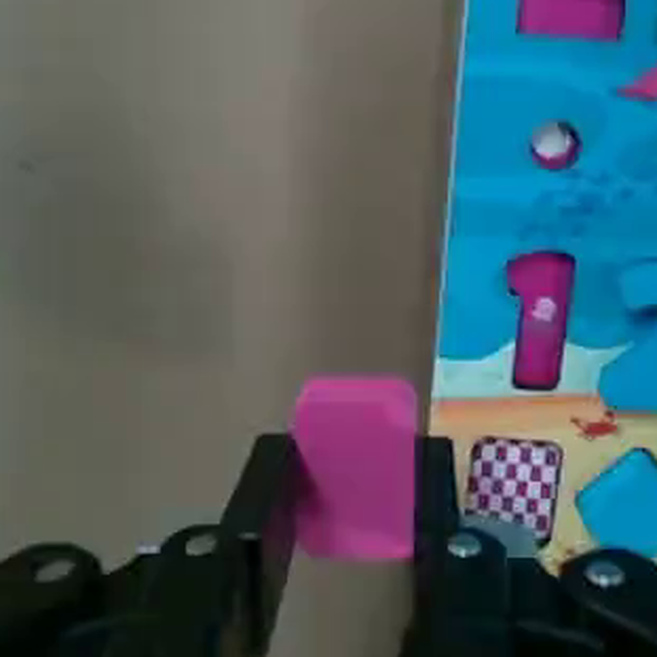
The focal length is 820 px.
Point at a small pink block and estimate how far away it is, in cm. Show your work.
Position in the image: (351, 465)
Opposite edges: (353, 377), (353, 560)
Apparent size = 560 − 377 = 183 px
Real size ≈ 3.5 cm
Distance = focal length × real size ÷ apparent size = 820 × 3.5 ÷ 183 = 15.7 cm
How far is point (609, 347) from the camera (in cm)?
20.9
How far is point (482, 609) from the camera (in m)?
0.092
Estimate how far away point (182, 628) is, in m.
0.087
